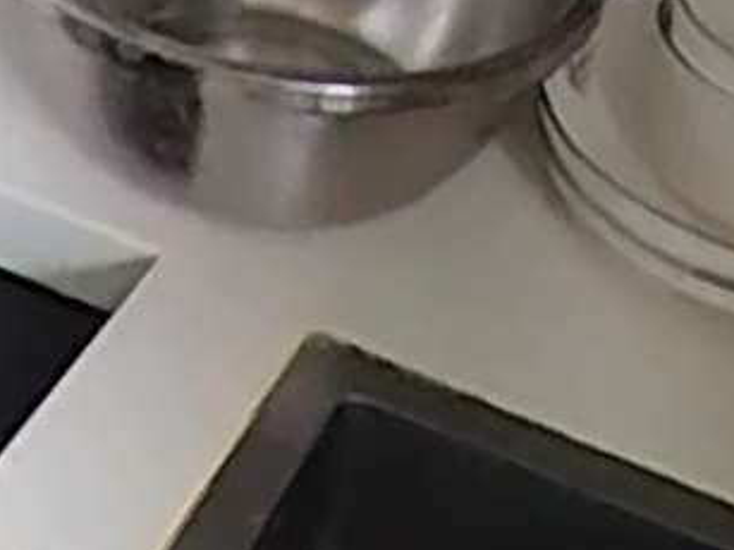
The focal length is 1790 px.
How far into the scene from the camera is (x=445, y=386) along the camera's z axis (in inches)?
26.73

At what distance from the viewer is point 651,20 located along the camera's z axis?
2.564ft

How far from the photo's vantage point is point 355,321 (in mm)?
682

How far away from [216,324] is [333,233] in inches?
2.30

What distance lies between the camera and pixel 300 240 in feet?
2.32

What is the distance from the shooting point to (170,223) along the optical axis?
0.72 meters

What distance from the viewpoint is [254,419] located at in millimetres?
678

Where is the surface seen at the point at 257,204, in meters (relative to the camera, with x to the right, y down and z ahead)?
(-0.044, -0.028, 0.715)

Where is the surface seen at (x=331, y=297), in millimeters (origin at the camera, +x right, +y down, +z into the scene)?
(-14, 9, 689)

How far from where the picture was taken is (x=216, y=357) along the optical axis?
2.265ft

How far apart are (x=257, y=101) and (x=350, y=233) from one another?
0.07 m

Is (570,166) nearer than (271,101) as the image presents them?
No

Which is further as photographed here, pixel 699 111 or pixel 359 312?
pixel 699 111

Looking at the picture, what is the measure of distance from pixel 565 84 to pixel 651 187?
6.1cm

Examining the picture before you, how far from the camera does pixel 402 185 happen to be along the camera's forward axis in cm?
69.6

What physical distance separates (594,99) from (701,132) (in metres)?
0.06

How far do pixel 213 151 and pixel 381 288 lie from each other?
85 mm

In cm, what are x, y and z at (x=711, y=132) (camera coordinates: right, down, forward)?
(14.2, -5.9, 75.7)

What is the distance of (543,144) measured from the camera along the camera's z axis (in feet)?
2.48

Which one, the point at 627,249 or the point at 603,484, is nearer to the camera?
the point at 603,484

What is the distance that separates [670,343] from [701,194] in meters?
0.07
